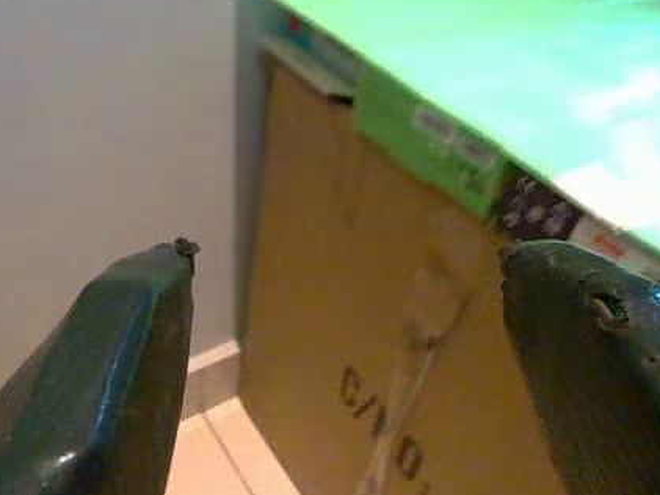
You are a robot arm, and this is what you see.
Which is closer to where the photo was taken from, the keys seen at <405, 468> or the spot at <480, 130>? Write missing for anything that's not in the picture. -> missing
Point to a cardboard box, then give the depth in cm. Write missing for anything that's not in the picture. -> <397, 364>, 53.9 centimetres
